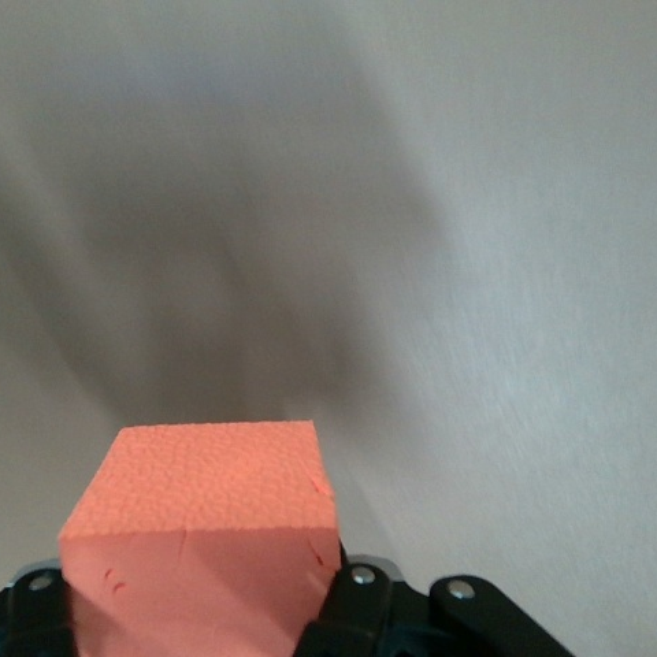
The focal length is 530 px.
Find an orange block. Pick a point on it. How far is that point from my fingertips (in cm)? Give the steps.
Where the fingertips would meet: pixel (216, 523), depth ≈ 16.4 cm
Orange block: pixel (200, 537), depth ≈ 11.2 cm
Ahead = object depth - fingertip depth = 11.2 - 16.4 = -5.2 cm
Right of the fingertips ≈ 0.0 cm
Down from the fingertips ≈ -1.6 cm
Straight-line distance = sqrt(ahead^2 + right^2 + down^2) = sqrt((-5.2)^2 + 0.0^2 + (-1.6)^2) = 5.4 cm
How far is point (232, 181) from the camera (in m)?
0.186
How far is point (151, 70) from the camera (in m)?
0.184
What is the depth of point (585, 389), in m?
0.175
